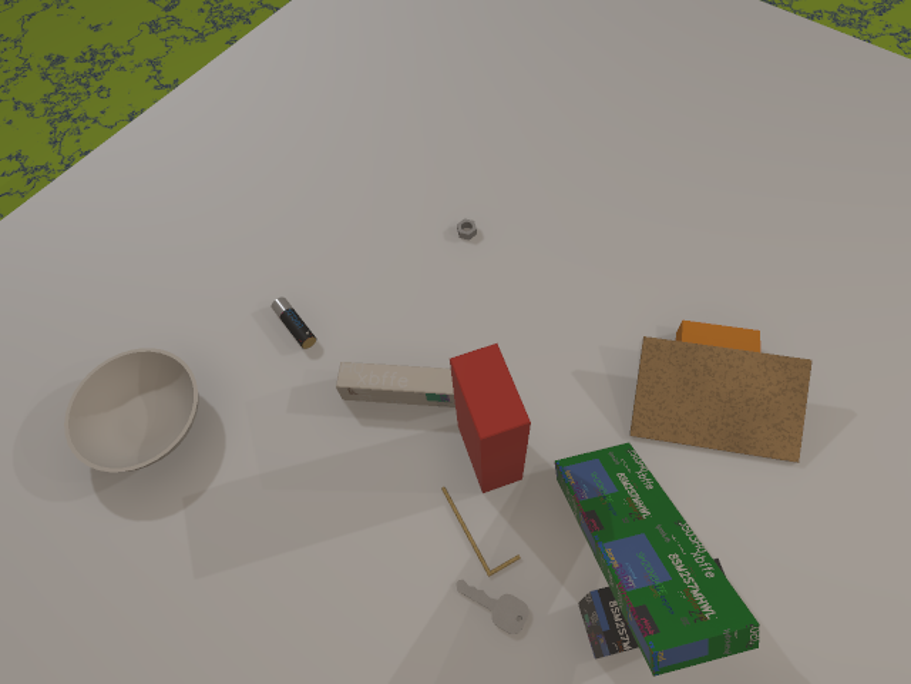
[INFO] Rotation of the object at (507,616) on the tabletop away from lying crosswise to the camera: 29°
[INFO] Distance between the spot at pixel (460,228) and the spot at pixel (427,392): 16.9 centimeters
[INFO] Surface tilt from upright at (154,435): 90°
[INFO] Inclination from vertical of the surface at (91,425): 41°
